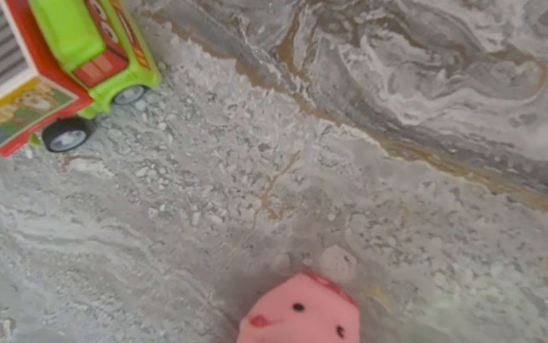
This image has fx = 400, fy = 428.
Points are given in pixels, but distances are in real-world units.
<question>how far apart the point at (403, 96) and the point at (438, 182)</question>
<answer>roughly 2.6 cm</answer>
<question>If you measured straight from the point at (474, 295) to the point at (395, 282) with a ruler, what would you get?</question>
<answer>roughly 2.2 cm</answer>
<question>How far does the camera sit from the point at (110, 52)?</question>
<answer>roughly 10.2 cm</answer>
<question>The point at (438, 182) is less than 24 cm from camera, true? True or false?</question>
<answer>true</answer>
